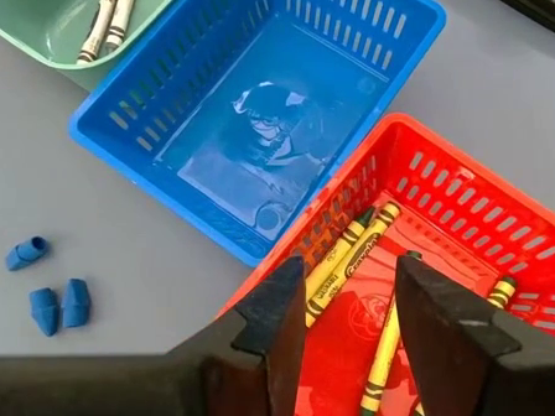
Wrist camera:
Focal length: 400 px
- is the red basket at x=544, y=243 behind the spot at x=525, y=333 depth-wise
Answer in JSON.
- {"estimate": true}
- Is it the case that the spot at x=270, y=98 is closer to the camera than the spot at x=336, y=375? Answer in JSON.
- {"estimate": false}
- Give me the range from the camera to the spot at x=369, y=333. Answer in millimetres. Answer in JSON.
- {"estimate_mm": 203}
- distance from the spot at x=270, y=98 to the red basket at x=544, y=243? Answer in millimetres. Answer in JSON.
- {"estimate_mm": 163}
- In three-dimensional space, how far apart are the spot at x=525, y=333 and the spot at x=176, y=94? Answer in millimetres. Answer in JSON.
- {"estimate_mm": 208}
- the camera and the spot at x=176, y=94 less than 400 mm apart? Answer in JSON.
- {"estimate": true}
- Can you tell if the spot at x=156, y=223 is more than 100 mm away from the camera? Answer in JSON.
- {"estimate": true}
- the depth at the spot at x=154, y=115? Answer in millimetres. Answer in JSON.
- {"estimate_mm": 222}
